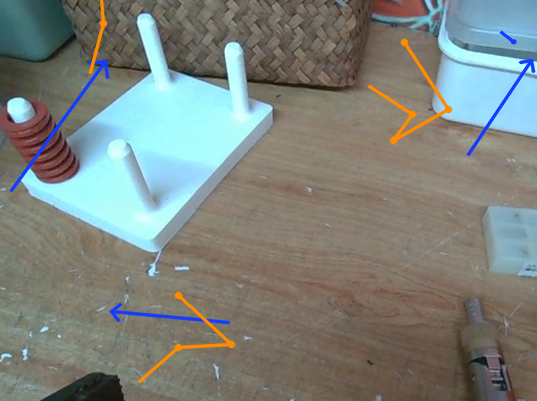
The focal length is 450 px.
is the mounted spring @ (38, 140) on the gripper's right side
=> no
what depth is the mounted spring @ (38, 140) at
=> Close to 28.7cm.
